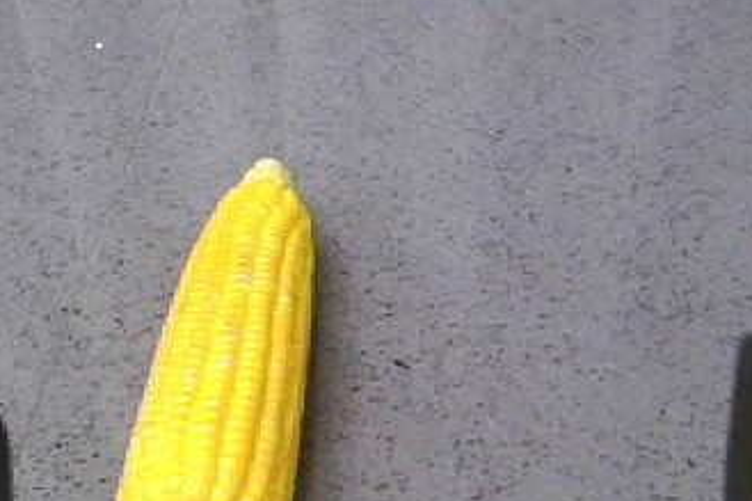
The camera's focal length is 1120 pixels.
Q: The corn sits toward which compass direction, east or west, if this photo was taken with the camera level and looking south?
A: East.
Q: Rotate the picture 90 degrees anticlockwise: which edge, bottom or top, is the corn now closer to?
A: Bottom.
